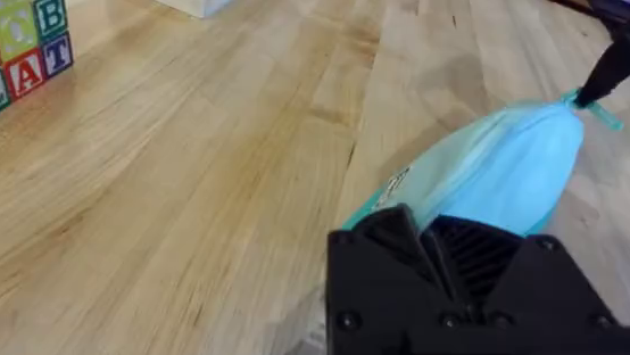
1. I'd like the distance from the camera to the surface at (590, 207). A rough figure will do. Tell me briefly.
The surface at (590, 207) sits about 372 mm away.
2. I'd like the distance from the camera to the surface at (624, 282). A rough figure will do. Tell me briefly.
The surface at (624, 282) sits about 315 mm away.
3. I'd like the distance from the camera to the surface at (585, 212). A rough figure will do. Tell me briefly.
The surface at (585, 212) sits about 366 mm away.
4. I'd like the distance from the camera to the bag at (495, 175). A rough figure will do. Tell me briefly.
The bag at (495, 175) sits about 214 mm away.
